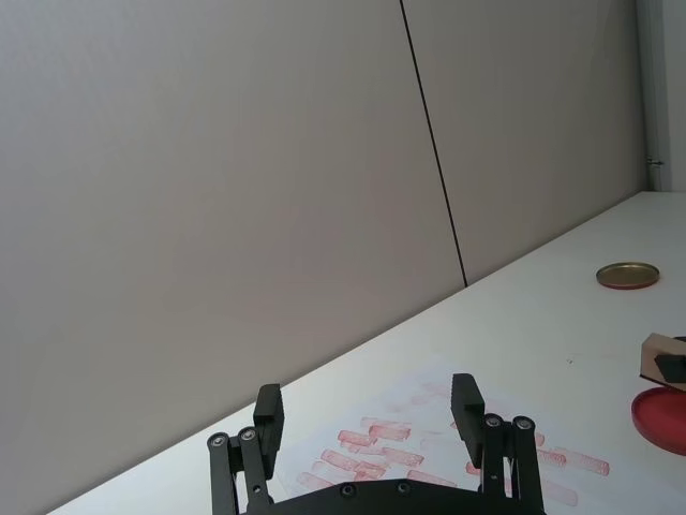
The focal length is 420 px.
Distance from the point at (370,218) to the point at (33,16) (m)?
=> About 0.364 m.
Distance from the point at (598,470) to the point at (538,355) (m)?
=> About 0.136 m.
Distance from the point at (181,402) to the point at (238,113) (m)?
=> About 0.301 m.
From where the camera stands, is the point at (538,355) or the point at (33,16) closer?
=> The point at (33,16).
How far does the camera sit from the point at (238,113) (m)?
=> About 0.426 m.
What depth would a depth sensor at the camera report for the point at (225,490) (m)?
=> About 0.144 m.
